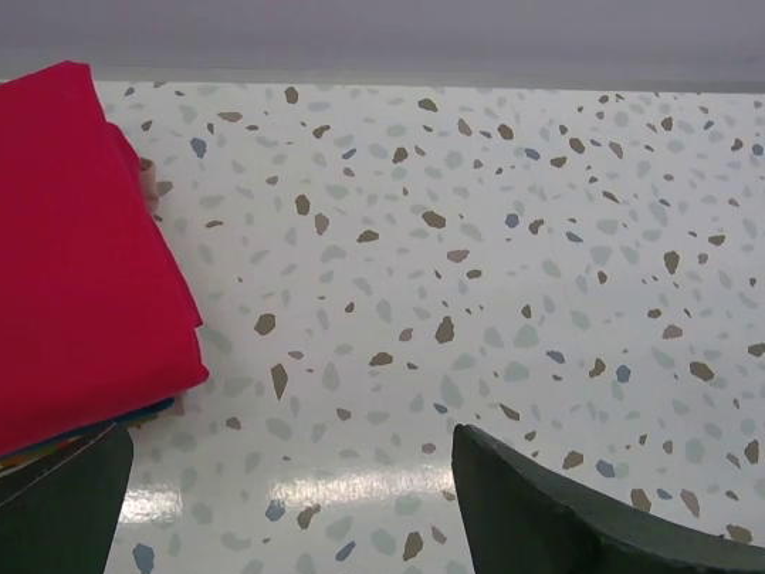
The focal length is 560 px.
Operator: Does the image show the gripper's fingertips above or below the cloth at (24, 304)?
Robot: Below.
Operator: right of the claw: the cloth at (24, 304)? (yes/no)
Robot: No.
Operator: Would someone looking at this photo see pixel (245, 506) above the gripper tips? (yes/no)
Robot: No.
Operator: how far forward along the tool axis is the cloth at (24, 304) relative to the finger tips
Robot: Approx. 12.8 centimetres.
